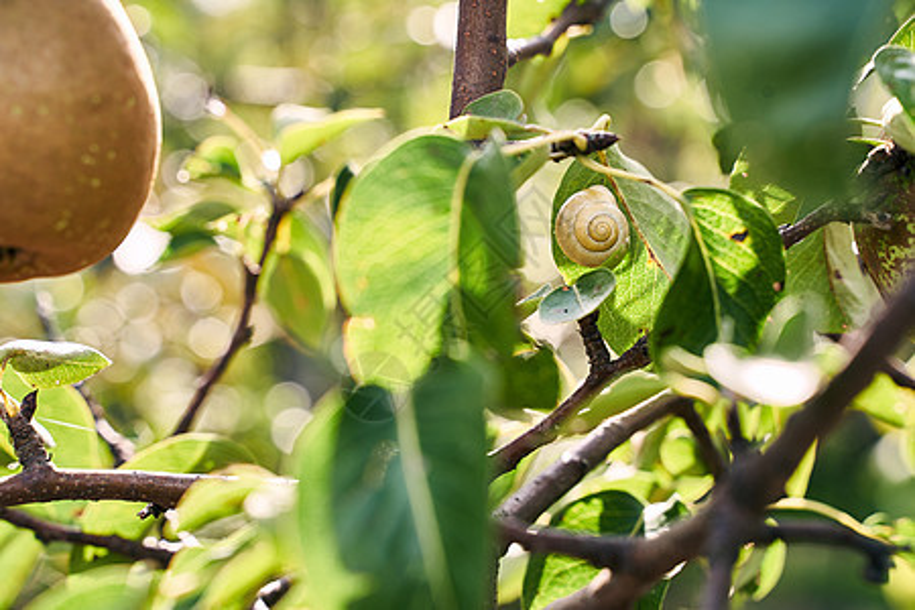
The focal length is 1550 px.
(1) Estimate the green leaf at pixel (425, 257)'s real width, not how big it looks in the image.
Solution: 3.9 cm
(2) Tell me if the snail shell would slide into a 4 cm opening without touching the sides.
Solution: yes
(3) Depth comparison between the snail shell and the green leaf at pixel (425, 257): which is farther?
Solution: the snail shell
